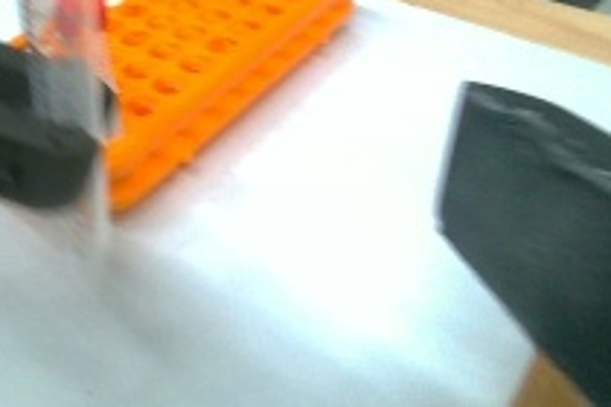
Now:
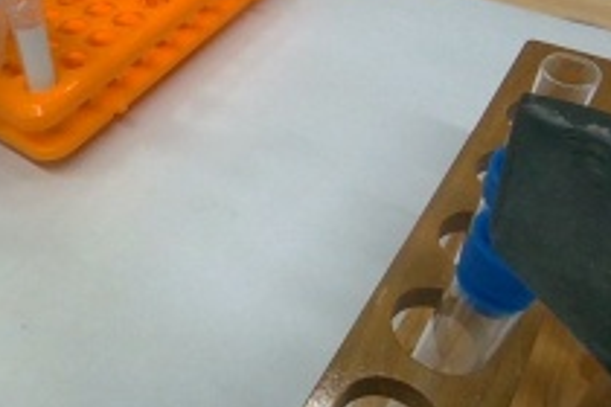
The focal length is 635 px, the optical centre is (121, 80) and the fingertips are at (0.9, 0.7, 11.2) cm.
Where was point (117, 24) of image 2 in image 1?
[185, 69]
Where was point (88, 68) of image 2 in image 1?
[157, 116]
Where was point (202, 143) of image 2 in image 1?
[269, 194]
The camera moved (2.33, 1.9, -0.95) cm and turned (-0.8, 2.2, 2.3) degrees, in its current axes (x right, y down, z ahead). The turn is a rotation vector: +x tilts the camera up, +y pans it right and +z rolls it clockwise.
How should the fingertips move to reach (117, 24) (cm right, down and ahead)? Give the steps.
In image 1: (185, 69)
Lens distortion: small
Corrected for the turn = (185, 69) rotated by (0.8, -2.2, -2.3) degrees = (160, 58)
Parallax in x = 160 − 117 = 43 px
Pixels from centre = 160 − 121 = 39 px
Depth = (focal length × move right − pixels from centre × move ahead) ÷ parallax = (635 × 2.33 − 39 × (-0.95)) ÷ 43 = (1479.55 − (-37.05)) ÷ 43 = 1516.6 ÷ 43 = 35.3 cm
Right of the camera = (x − centre x) × depth ÷ focal length = (117 − 121) × 35.3 ÷ 635 = -0.2 cm
Down from the camera = (y − centre y) × depth ÷ focal length = (24 − 80) × 35.3 ÷ 635 = -3.1 cm
From the fingertips = (right, down, depth) − fingertips = (-0.2, -3.1, 35.3) − (0.9, 0.7, 11.2) = (-1.1, -3.8, 24.1) cm
Between the fingers? no
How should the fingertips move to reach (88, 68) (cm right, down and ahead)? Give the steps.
In image 1: (157, 116)
Lens distortion: small
Corrected for the turn = (157, 116) rotated by (0.8, -2.2, -2.3) degrees = (134, 106)
Parallax in x = 134 − 88 = 46 px
Pixels from centre = 134 − 121 = 13 px
Depth = (focal length × move right − pixels from centre × move ahead) ÷ parallax = (635 × 2.33 − 13 × (-0.95)) ÷ 46 = (1479.55 − (-12.35)) ÷ 46 = 1491.9 ÷ 46 = 32.4 cm
Right of the camera = (x − centre x) × depth ÷ focal length = (88 − 121) × 32.4 ÷ 635 = -1.7 cm
Down from the camera = (y − centre y) × depth ÷ focal length = (68 − 80) × 32.4 ÷ 635 = -0.6 cm
From the fingertips = (right, down, depth) − fingertips = (-1.7, -0.6, 32.4) − (0.9, 0.7, 11.2) = (-2.6, -1.3, 21.2) cm
Between the fingers? no
